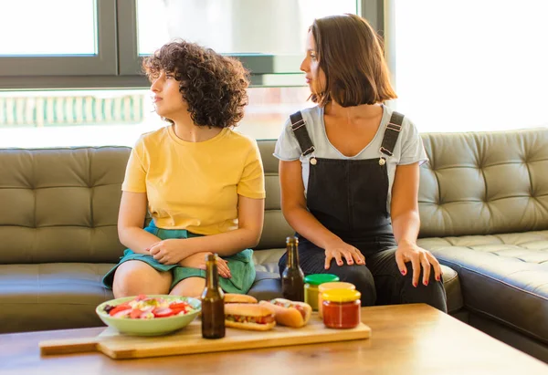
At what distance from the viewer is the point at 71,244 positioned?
271cm

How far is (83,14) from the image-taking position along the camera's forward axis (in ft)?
10.5

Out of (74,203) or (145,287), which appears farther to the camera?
(74,203)

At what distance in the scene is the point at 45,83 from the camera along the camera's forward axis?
313 centimetres

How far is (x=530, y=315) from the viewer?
2195 millimetres

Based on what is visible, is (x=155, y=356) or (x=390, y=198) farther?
(x=390, y=198)

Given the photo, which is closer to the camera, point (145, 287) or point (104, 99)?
point (145, 287)

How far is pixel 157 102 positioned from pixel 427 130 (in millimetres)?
1608

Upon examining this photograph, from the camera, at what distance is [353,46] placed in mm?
2301

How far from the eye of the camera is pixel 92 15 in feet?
10.5

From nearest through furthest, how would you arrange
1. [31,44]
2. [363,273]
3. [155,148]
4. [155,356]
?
[155,356], [363,273], [155,148], [31,44]

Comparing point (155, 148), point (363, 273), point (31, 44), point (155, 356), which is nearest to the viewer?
point (155, 356)

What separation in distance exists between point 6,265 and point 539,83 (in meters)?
2.65

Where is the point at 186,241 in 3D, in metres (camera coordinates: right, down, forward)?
(-0.28, 0.17, 2.23)

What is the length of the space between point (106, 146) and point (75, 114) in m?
0.44

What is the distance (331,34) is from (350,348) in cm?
117

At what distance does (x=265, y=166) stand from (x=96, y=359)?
157 centimetres

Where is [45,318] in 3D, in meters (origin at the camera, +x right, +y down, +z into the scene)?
(-0.69, 0.40, 2.14)

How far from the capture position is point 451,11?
3.49 m

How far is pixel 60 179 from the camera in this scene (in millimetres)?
2781

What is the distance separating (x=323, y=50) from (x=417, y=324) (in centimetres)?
102

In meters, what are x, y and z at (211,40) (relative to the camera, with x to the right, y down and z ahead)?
(-0.29, -0.69, 3.31)

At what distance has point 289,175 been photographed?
2402 millimetres
